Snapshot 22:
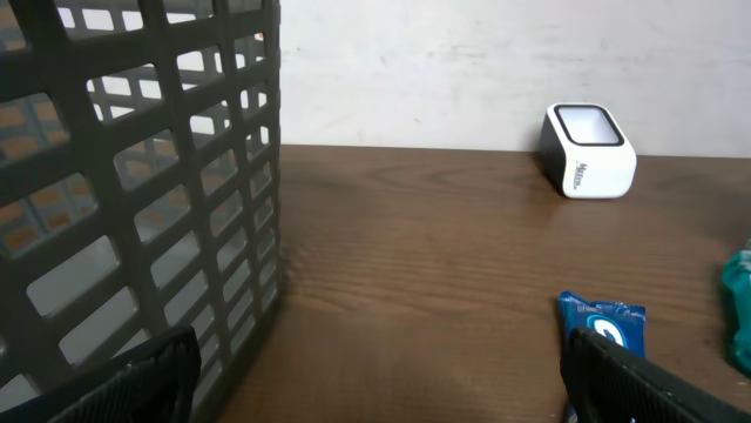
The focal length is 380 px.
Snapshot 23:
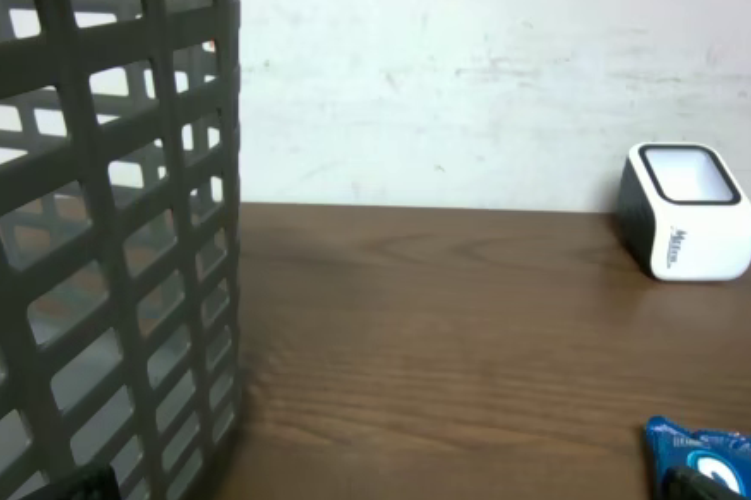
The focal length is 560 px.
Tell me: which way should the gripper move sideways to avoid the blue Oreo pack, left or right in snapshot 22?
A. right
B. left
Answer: B
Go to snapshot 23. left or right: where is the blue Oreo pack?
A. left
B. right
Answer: B
